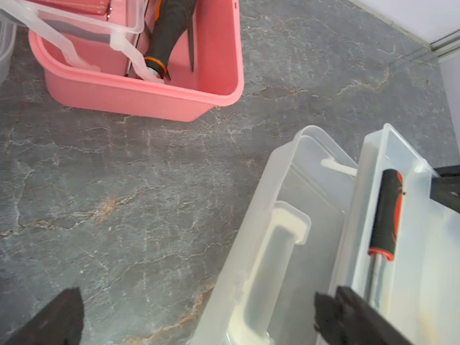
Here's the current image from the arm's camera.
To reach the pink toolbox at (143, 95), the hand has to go left.
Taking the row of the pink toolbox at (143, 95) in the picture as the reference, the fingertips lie below it.
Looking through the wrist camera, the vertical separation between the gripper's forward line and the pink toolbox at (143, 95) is 2.6 cm up.
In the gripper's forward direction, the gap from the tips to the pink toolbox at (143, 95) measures 14.1 cm.
